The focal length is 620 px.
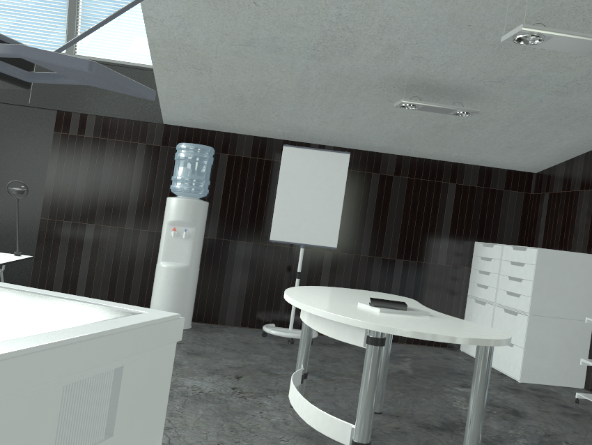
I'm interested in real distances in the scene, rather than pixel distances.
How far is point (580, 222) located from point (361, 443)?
407 centimetres

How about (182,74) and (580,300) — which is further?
(580,300)

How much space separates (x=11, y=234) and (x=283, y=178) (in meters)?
2.78

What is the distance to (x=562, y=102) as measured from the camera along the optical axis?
15.7 feet

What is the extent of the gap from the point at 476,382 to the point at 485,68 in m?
2.39

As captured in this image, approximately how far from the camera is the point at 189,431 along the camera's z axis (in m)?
3.20

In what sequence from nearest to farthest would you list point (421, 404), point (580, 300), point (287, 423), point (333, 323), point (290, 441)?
point (333, 323), point (290, 441), point (287, 423), point (421, 404), point (580, 300)

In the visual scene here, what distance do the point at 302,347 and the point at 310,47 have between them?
2.02 meters

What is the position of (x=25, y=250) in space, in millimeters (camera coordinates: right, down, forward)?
(-2712, 276, 6107)

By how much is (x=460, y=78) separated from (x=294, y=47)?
4.08 feet

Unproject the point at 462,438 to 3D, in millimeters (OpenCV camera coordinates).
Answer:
(973, 1264, 3681)

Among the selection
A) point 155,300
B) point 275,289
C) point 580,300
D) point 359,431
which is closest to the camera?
point 359,431

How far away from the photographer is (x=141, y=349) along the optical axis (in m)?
1.00

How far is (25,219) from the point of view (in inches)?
240

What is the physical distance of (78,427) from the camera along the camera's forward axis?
2.90ft

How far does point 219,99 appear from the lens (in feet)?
17.7

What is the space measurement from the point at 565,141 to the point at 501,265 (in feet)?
4.18

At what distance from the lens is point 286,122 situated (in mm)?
5864

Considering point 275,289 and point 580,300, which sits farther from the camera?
point 275,289

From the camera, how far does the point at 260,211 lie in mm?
6399

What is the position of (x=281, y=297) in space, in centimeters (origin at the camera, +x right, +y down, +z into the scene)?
(-16, 78, 645)

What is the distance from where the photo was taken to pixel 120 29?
6173 mm

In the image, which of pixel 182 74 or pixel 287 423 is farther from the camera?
pixel 182 74
